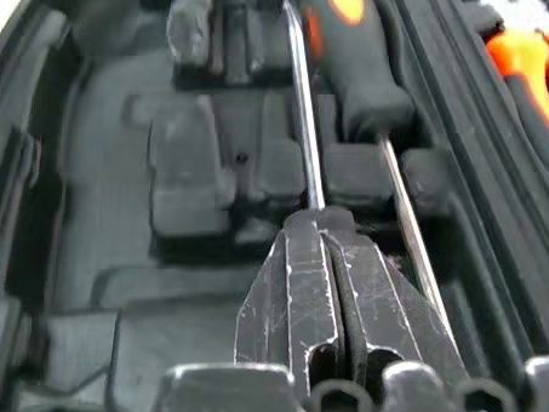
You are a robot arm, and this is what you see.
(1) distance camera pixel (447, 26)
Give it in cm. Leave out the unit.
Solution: 16.8
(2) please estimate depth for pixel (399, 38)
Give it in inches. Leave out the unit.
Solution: 6.7
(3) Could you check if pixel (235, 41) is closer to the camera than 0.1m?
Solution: no
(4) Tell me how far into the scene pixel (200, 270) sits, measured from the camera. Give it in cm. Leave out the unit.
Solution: 13.2
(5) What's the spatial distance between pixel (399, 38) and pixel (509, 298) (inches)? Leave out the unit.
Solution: 4.1
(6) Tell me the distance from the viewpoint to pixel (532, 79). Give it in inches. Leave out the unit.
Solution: 6.1
